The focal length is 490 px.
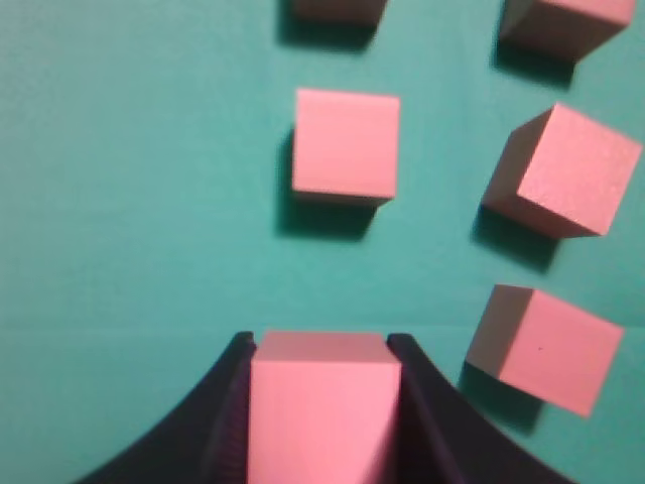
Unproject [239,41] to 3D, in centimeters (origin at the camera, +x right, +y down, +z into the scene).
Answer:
(-3.0, -6.3, 17.2)

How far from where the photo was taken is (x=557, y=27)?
16.1 centimetres

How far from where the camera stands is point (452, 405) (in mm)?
83

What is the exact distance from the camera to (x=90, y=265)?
0.169m

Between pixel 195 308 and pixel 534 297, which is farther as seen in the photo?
pixel 195 308

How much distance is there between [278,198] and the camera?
17.3 cm

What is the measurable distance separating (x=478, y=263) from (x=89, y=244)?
13.5 cm

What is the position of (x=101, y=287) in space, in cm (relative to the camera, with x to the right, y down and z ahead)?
(-7.6, 2.2, 17.0)

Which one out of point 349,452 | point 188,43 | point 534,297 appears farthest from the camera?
point 188,43

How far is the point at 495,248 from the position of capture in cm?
17.7

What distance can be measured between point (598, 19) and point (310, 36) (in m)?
0.091

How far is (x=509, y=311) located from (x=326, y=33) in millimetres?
112

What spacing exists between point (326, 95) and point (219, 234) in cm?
6.2

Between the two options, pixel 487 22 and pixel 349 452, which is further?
pixel 487 22

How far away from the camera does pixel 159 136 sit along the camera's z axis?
17.0 centimetres

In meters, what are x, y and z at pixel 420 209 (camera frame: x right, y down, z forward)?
(0.034, -0.005, 0.176)

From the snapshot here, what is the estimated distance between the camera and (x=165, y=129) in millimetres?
170

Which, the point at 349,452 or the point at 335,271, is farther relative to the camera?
the point at 335,271

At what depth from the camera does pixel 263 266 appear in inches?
6.80

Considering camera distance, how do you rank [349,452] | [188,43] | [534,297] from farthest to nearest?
1. [188,43]
2. [534,297]
3. [349,452]

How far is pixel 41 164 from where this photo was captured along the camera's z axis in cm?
16.7

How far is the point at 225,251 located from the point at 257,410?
82mm

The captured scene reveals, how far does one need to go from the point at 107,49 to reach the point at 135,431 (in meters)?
0.130
